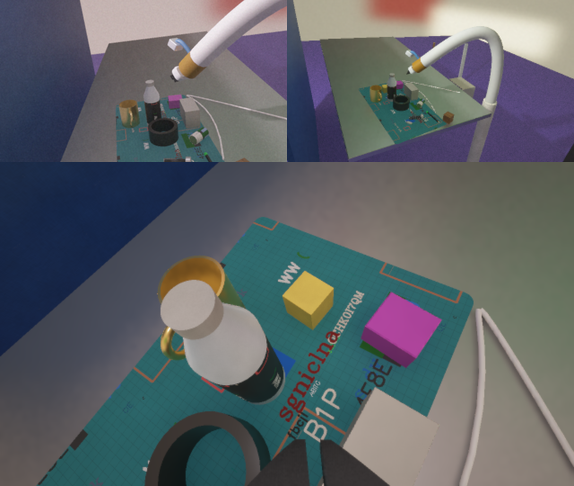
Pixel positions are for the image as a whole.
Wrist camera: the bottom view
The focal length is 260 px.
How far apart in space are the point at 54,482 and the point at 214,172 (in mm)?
484

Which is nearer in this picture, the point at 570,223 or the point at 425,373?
the point at 425,373

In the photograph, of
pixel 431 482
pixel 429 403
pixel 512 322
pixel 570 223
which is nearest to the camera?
pixel 431 482

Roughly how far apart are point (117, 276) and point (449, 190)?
49.8cm

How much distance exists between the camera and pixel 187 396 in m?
0.295

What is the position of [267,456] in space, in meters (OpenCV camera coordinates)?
(-0.018, 0.126, 0.247)

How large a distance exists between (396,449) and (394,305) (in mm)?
140

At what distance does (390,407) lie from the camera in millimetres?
200

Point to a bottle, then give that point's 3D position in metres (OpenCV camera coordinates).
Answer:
(223, 342), at (-0.037, 0.011, 0.154)

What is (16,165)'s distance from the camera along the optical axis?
0.392m

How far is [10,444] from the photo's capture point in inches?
11.79

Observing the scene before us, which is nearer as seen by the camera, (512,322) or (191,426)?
(191,426)

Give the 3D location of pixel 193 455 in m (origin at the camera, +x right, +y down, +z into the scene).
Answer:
(-0.096, 0.135, 0.268)

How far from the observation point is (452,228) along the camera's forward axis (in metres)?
0.343

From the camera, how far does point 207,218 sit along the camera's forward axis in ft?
1.349

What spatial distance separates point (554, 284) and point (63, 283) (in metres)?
0.785

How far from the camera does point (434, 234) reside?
1.123ft

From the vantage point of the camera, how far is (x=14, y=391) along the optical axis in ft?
1.075

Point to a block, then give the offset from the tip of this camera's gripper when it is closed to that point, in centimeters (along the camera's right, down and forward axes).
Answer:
(308, 299), offset (1.3, -7.4, 17.4)
